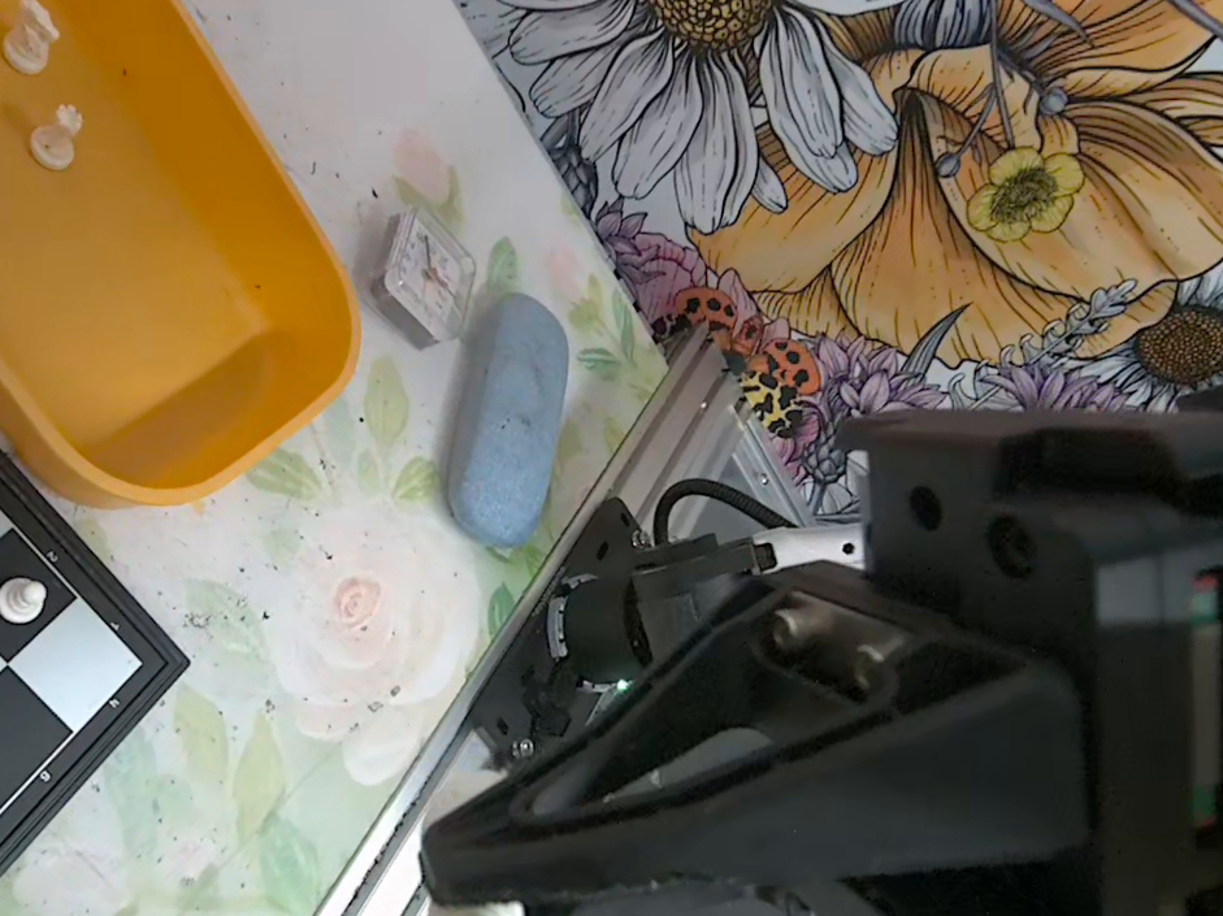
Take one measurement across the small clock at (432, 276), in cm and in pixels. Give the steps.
Real span ≈ 5.9 cm
Endpoints: (391, 239), (467, 309)
Span in pixels = √((467 - 391)² + (309 - 239)²) = 103 px
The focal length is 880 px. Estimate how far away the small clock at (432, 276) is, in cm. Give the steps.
Distance = focal length · real span / span in pixels = 880 · 5.9 / 103 = 50.4 cm
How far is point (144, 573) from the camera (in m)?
0.394
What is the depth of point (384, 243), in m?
0.500
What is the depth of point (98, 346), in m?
0.395
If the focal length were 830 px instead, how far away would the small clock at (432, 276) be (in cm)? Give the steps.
Distance = focal length · real span / span in pixels = 830 · 5.9 / 103 = 47.5 cm
